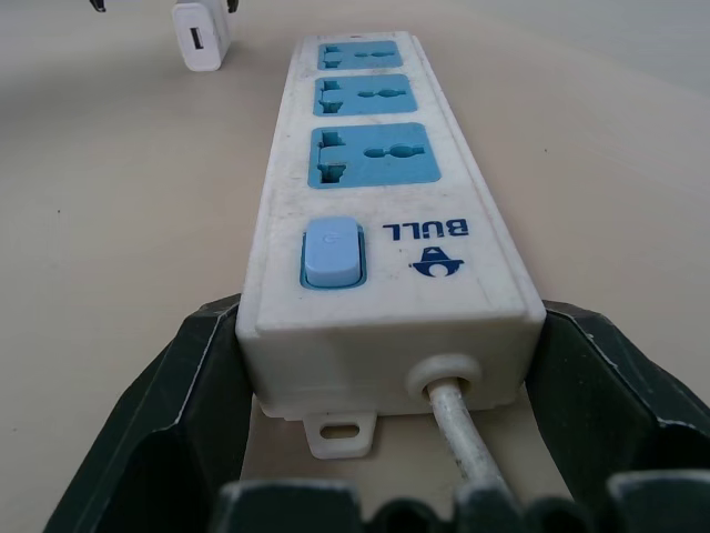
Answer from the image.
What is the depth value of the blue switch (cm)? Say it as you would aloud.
eight centimetres
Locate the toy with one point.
not in this picture
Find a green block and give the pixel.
can't see any green block
